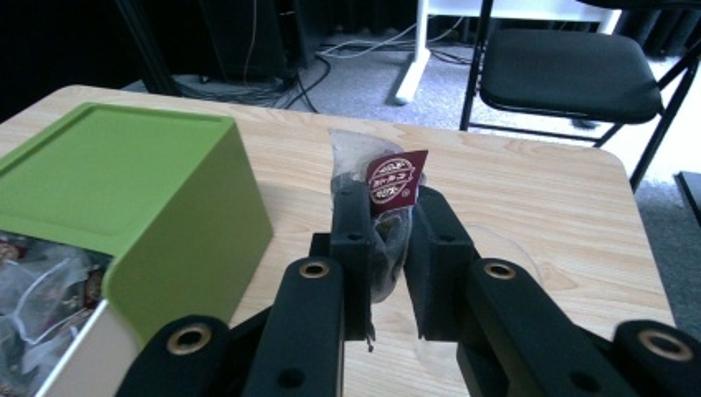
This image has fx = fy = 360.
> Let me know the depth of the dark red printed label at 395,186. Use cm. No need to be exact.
The depth is 10 centimeters.
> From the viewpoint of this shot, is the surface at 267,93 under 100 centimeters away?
No.
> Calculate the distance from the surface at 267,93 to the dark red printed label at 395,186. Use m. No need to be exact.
~1.76 meters
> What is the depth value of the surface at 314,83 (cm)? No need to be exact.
Somewhere near 177 centimeters.
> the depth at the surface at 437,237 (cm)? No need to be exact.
The camera is 8 centimeters from the surface at 437,237.
